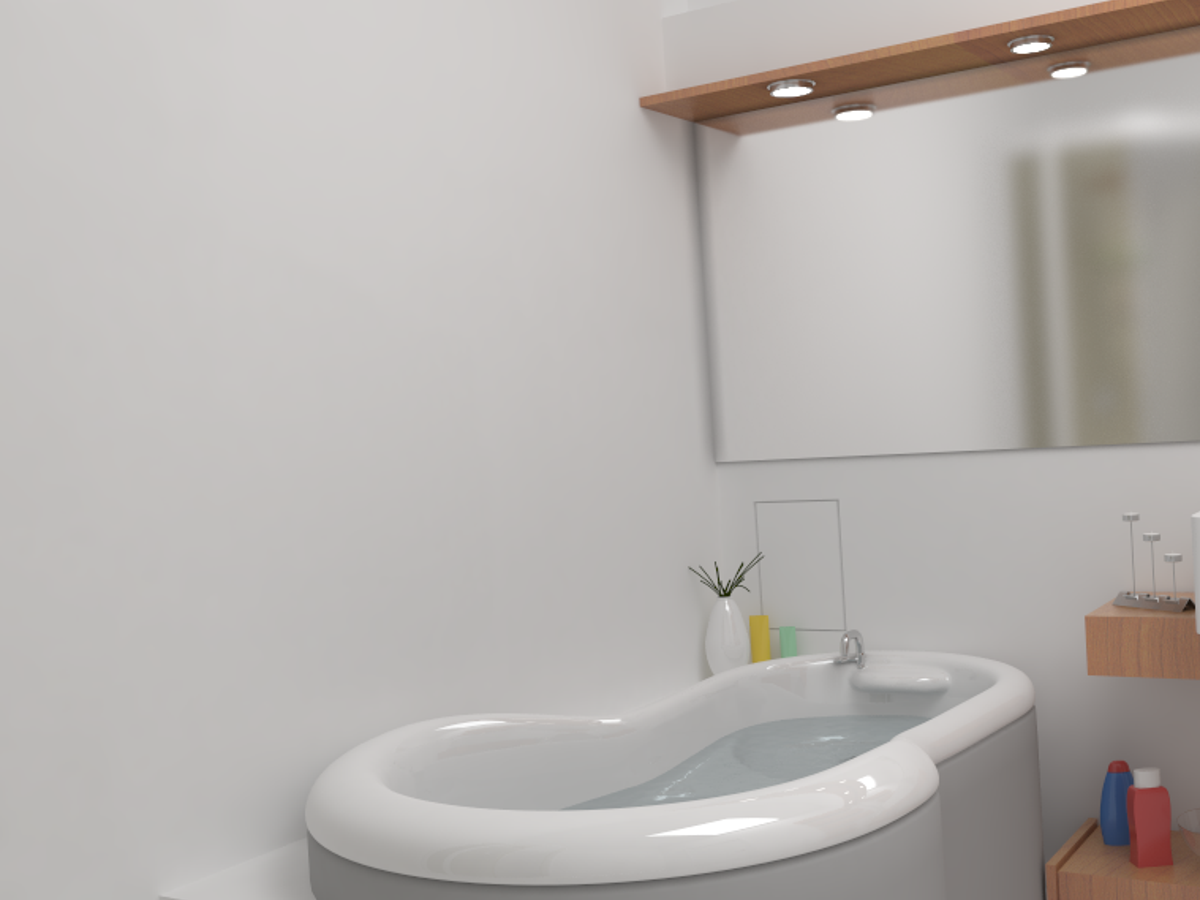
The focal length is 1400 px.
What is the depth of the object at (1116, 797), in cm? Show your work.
Opposite edges: (1118, 760), (1113, 845)
True span ≈ 18.8 cm
Apparent span = √((1118 − 1113)² + (845 − 760)²) = 85 px
Depth = focal length × true span ÷ apparent span = 1400 × 18.8 ÷ 85 = 309.6 cm
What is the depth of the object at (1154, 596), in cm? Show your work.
Opposite edges: (1136, 512), (1136, 608)
True span ≈ 19.8 cm
Apparent span = 608 − 512 = 96 px
Depth = focal length × true span ÷ apparent span = 1400 × 19.8 ÷ 96 = 288.8 cm
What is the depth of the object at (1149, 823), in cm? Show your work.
Opposite edges: (1146, 766), (1152, 866)
True span ≈ 21.0 cm
Apparent span = √((1152 − 1146)² + (866 − 766)²) = 100 px
Depth = focal length × true span ÷ apparent span = 1400 × 21.0 ÷ 100 = 294.0 cm
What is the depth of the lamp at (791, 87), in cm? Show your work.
Opposite edges: (767, 87), (814, 86)
True span ≈ 11.0 cm
Apparent span = √((814 − 767)² + (87 − 86)²) = 47 px
Depth = focal length × true span ÷ apparent span = 1400 × 11.0 ÷ 47 = 327.7 cm
